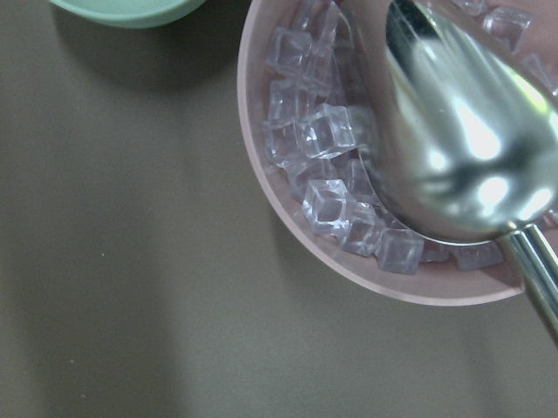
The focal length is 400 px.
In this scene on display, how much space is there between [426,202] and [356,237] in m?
0.043

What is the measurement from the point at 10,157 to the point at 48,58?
0.228ft

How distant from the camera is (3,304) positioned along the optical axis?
27.0 cm

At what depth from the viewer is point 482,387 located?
0.296m

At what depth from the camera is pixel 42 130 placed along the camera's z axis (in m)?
0.266

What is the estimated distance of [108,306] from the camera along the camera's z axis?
0.275 m

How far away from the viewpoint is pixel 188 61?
10.65 inches

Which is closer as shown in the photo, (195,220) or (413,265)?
(413,265)

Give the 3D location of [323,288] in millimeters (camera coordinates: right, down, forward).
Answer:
(30, 57, 284)

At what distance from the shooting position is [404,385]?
0.292 m

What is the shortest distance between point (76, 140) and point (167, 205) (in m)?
0.073

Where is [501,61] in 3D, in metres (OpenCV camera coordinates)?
(0.103, -0.068, 0.187)

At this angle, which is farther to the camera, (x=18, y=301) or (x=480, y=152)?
(x=18, y=301)

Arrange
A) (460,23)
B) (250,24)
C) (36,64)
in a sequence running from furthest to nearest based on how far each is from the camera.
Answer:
1. (36,64)
2. (460,23)
3. (250,24)

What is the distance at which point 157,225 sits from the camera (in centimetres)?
27.4

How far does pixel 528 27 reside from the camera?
23.3 cm

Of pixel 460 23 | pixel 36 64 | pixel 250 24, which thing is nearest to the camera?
pixel 250 24

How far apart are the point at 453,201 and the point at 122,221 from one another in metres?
0.206

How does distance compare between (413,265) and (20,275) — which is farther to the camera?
(20,275)

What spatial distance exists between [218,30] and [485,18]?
16.6cm

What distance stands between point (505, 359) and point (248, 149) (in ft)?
0.839

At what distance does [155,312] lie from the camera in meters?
0.277

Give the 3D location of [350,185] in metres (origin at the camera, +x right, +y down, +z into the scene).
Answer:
(0.038, -0.012, 0.219)
